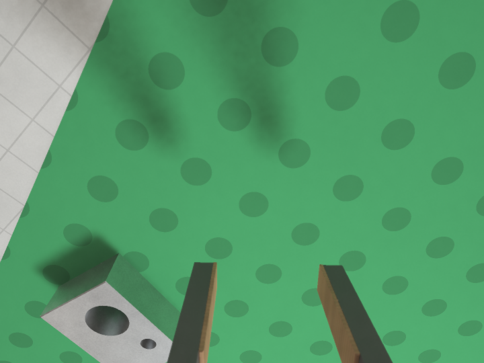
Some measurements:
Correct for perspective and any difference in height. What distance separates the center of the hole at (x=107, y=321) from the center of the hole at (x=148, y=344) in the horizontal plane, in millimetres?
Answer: 27 mm
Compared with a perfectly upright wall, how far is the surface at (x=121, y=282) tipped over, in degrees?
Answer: 0°
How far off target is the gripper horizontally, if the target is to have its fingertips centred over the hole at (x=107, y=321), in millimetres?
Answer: 99 mm
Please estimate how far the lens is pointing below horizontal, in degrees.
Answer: 62°
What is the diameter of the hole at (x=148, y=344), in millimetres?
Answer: 9 mm
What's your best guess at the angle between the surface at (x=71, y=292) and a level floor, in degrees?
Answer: 90°
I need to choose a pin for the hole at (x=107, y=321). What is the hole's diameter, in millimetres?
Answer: 23 mm
